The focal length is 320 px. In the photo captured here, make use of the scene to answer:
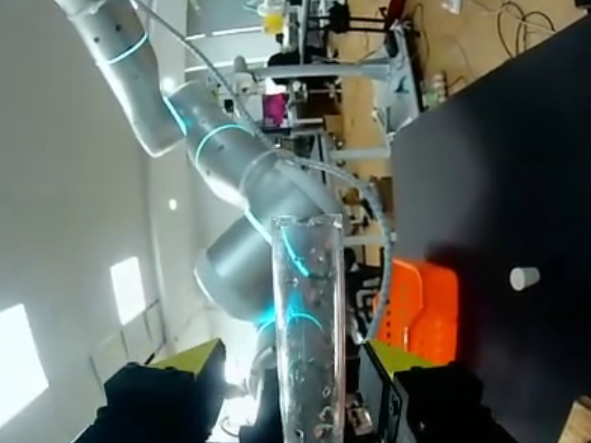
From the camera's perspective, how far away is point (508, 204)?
0.289 m

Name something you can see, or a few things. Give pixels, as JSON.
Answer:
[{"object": "tube", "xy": [306, 300]}]

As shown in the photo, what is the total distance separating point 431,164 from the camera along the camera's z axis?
0.470 m

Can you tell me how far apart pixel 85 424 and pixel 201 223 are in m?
3.847

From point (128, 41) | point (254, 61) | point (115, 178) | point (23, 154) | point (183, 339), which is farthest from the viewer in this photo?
point (254, 61)

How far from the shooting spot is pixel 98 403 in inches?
76.44

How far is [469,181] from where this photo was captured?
0.367m

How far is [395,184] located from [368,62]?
6.397 ft

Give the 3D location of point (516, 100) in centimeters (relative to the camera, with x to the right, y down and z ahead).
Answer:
(22.4, -12.3, 25.1)

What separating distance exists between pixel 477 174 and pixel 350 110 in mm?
3842

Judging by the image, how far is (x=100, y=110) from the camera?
100.77 inches

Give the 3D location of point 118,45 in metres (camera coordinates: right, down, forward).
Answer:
(-0.266, -0.266, 0.376)

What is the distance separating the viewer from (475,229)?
1.188 feet

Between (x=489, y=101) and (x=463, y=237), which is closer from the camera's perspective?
(x=489, y=101)

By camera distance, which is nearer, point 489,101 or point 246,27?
point 489,101

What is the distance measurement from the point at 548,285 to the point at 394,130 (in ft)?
7.210

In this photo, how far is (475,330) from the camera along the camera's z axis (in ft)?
1.174

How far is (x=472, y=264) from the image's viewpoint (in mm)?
371
